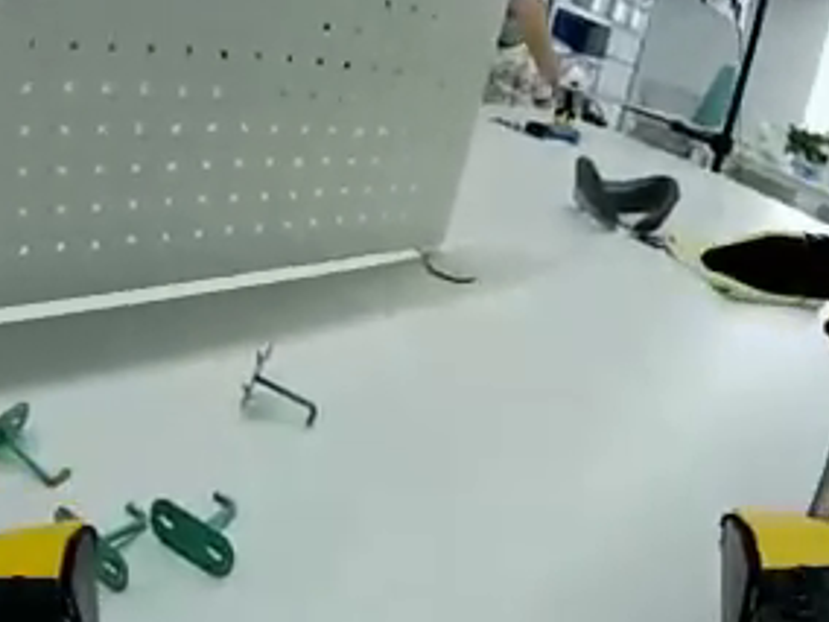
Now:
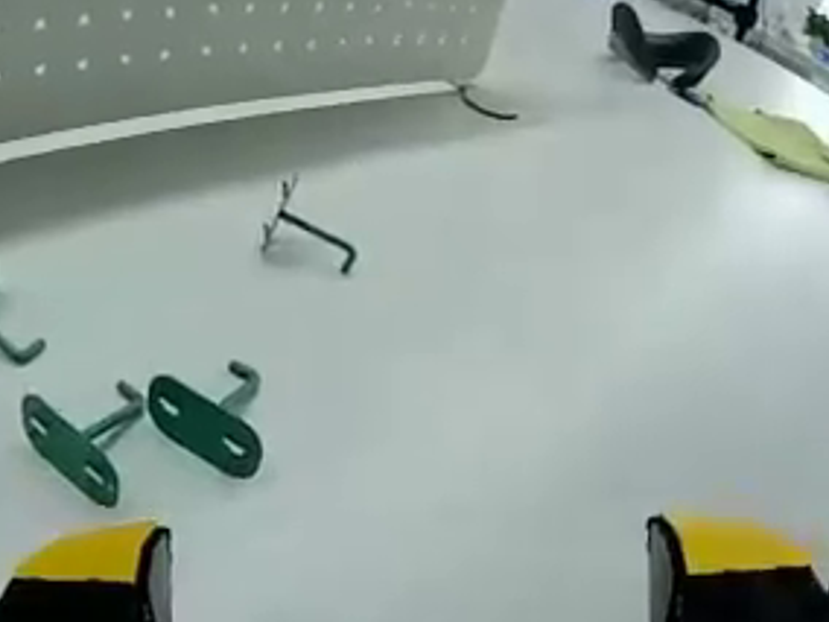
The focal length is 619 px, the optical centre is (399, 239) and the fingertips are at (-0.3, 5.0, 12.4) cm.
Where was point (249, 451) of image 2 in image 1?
[225, 556]
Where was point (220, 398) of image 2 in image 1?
[205, 517]
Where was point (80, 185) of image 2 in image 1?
[90, 345]
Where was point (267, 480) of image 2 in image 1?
[241, 582]
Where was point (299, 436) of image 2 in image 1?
[273, 558]
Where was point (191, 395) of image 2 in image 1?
[183, 514]
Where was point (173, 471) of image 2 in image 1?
[167, 568]
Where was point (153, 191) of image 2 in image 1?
[152, 354]
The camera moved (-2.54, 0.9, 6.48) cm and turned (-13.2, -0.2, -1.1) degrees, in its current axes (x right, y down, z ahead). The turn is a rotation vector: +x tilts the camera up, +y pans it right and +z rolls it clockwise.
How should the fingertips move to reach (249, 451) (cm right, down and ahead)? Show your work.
Match in image 1: (225, 556)
Lens distortion: too large to triangulate
Depth: about 18.2 cm
Right of the camera: about -4.7 cm
Down from the camera: about 6.6 cm
Offset = (right, down, depth) - fingertips = (-4.7, 6.6, 18.2) - (-0.3, 5.0, 12.4) = (-4.4, 1.6, 5.8) cm
Between the fingers? no
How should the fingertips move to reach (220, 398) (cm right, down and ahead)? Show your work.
Match in image 1: (205, 517)
Lens distortion: too large to triangulate
Depth: about 21.2 cm
Right of the camera: about -6.5 cm
Down from the camera: about 5.7 cm
Offset = (right, down, depth) - fingertips = (-6.5, 5.7, 21.2) - (-0.3, 5.0, 12.4) = (-6.2, 0.7, 8.8) cm
Between the fingers? no
